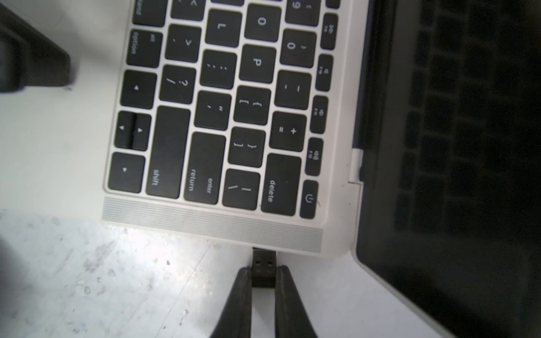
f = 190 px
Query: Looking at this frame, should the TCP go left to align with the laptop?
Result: Yes.
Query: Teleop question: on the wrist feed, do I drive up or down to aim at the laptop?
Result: Up.
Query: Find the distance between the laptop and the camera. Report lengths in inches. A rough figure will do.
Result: 4 inches.
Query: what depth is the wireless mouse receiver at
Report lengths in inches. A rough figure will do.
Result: 4 inches.
